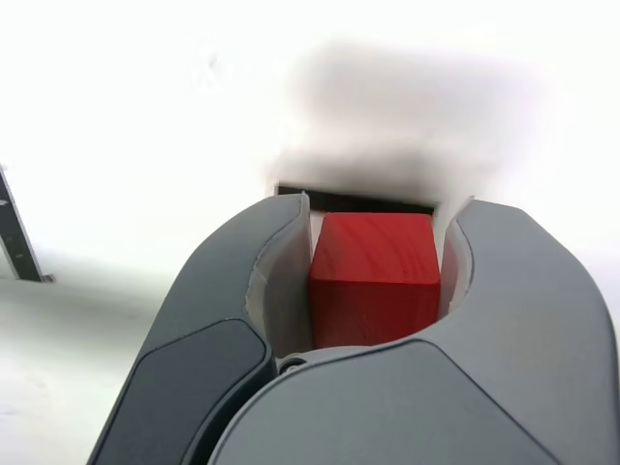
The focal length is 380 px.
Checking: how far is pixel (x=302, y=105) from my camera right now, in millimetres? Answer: about 198 millimetres
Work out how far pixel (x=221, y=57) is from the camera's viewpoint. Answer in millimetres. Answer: about 187 millimetres
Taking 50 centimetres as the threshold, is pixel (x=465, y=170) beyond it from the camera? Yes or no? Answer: no
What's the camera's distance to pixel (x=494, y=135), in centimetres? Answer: about 20.1 centimetres
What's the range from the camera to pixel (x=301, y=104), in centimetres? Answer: about 19.8 centimetres
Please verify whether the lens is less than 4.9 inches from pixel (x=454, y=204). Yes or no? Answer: no
